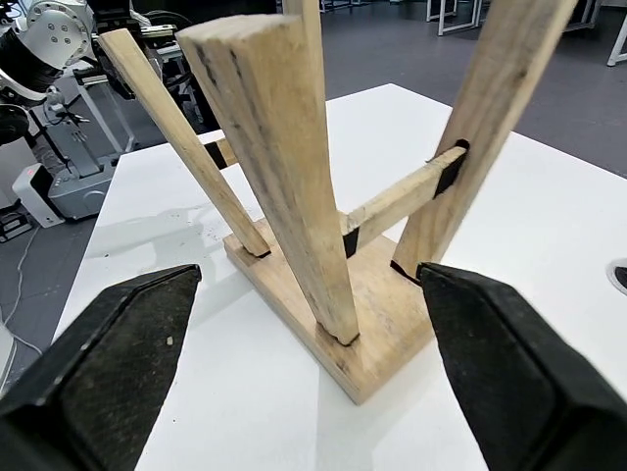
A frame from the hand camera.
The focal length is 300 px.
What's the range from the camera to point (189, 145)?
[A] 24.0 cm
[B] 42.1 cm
[A] 24.0 cm
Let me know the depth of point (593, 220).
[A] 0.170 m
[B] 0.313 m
[B] 0.313 m
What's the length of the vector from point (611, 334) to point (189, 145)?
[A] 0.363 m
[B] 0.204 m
[A] 0.363 m
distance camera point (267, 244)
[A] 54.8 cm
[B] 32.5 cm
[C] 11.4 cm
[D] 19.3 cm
[B] 32.5 cm
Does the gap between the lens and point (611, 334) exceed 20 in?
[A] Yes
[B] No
[B] No
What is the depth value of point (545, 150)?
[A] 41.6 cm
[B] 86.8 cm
[A] 41.6 cm
